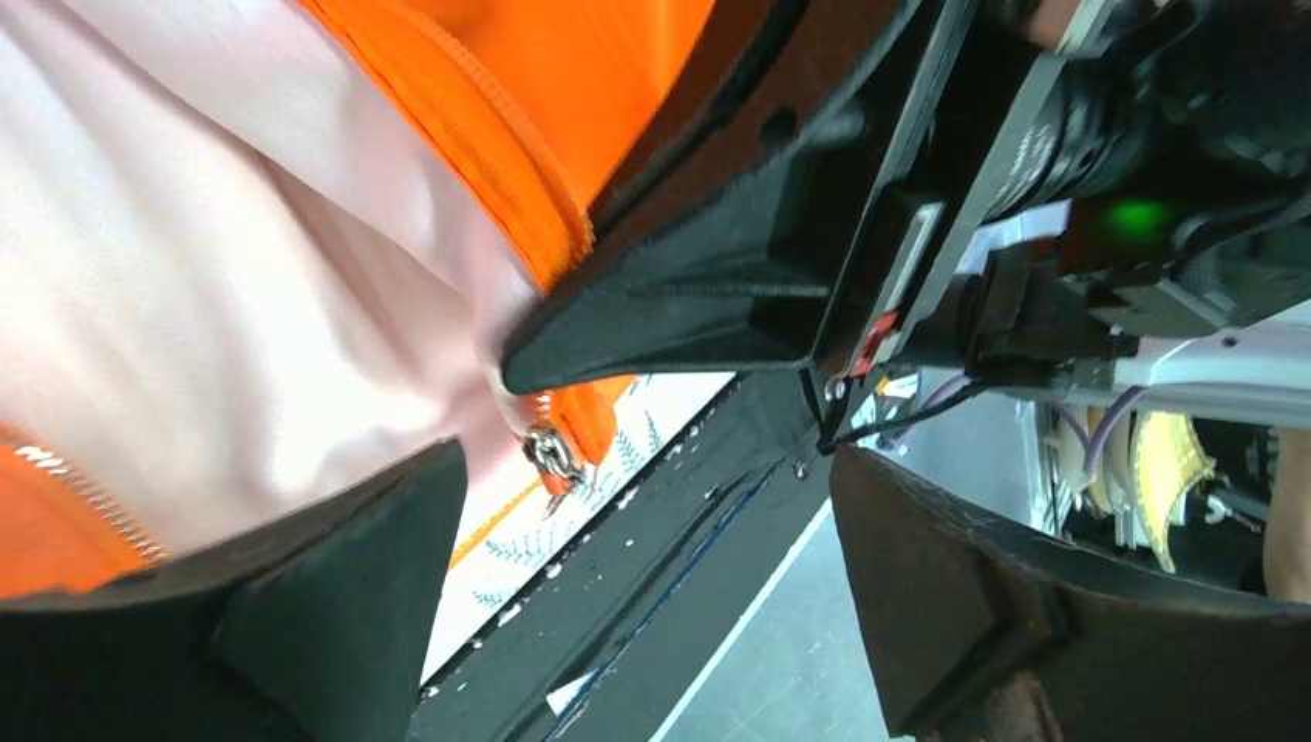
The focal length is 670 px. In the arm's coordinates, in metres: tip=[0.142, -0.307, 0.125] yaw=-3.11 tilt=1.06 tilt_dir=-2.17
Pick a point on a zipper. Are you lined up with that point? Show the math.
Zipper: pixel (47, 462)
Spot straight below the gripper: (571, 445)
Gap right in the picture ≈ -0.095 m
Gap up in the picture ≈ 0.000 m
Picture right, in the arm's axes = (cos(yaw), sin(yaw)) = (cos(-3.11), sin(-3.11)) = (-1.000, -0.032)
Picture up, in the arm's axes = (-sin(yaw), cos(yaw)) = (0.032, -1.000)
Move = gap right · picture right + gap up · picture up = -0.095 · (-1.000, -0.032) + 0.000 · (0.032, -1.000) = (0.095, 0.003) m
New position = tip + move = (0.142, -0.307) + (0.095, 0.003) = (0.237, -0.304) m
Distance to move = √(0.095² + 0.003²) = 0.095 m
Lined up (within 0.02 m)? 0.095 ≥ 0.02, so no
